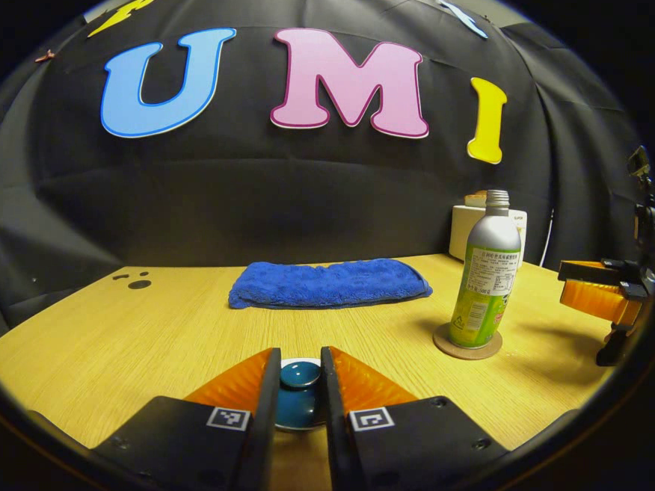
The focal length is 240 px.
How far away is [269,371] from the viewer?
0.107 m

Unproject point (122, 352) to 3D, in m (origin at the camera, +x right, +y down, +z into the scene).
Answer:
(-0.233, 0.145, 0.174)

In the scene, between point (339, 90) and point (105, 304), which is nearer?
point (105, 304)

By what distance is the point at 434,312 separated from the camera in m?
0.314

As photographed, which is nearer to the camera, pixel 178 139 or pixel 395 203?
pixel 178 139

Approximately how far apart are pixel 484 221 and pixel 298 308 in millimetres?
276

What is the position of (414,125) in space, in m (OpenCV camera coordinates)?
(0.204, -0.303, 0.454)

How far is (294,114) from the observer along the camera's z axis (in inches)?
16.00

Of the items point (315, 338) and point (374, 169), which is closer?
point (315, 338)

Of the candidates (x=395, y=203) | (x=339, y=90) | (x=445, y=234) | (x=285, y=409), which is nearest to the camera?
(x=285, y=409)

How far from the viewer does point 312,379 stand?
0.369 ft

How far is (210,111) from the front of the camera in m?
0.366

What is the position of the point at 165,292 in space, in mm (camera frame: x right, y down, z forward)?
(-306, 104, 373)

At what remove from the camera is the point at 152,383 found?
14.4 centimetres

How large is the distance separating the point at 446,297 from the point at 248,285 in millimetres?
327

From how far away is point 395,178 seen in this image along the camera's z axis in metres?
0.509

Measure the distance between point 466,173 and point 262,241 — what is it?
1.814ft

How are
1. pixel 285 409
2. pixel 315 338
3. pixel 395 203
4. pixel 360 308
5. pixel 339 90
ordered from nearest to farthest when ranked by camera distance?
pixel 285 409, pixel 315 338, pixel 360 308, pixel 339 90, pixel 395 203

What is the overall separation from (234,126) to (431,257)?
23.51 inches

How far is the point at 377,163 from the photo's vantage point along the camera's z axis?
0.486m

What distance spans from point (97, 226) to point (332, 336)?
0.620 m

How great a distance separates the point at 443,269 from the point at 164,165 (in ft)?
2.200

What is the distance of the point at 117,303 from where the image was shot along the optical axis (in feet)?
0.963
